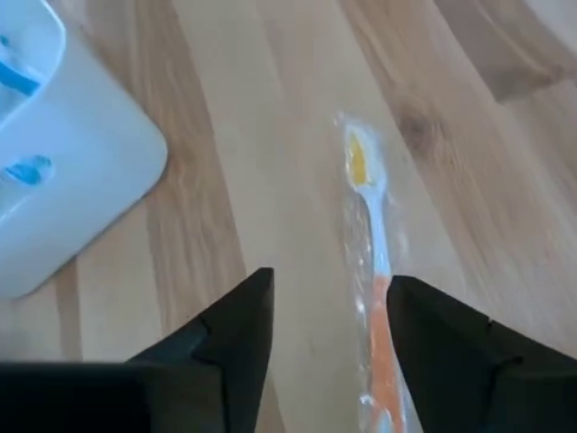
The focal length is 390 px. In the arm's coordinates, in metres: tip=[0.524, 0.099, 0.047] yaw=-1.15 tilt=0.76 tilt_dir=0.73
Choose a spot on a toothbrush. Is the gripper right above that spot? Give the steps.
Toothbrush: at (368, 178)
Going straight down, the gripper lands at: (357, 309)
Error right in the picture ~ 0.008 m
Error up in the picture ~ 0.058 m
Picture right, in the arm's axes = (cos(yaw), sin(yaw)) = (cos(-1.15), sin(-1.15)) = (0.408, -0.913)
Picture up, in the arm's axes = (-sin(yaw), cos(yaw)) = (0.913, 0.408)
Move = error right * picture right + error up * picture up = 0.008 * (0.408, -0.913) + 0.058 * (0.913, 0.408) = (0.056, 0.016) m
New position = tip + move = (0.524, 0.099) + (0.056, 0.016) = (0.580, 0.115) m
Distance to move = sqrt(0.056**2 + 0.016**2) = 0.058 m
Lined up (within 0.02 m)? 0.058 >= 0.02, so no
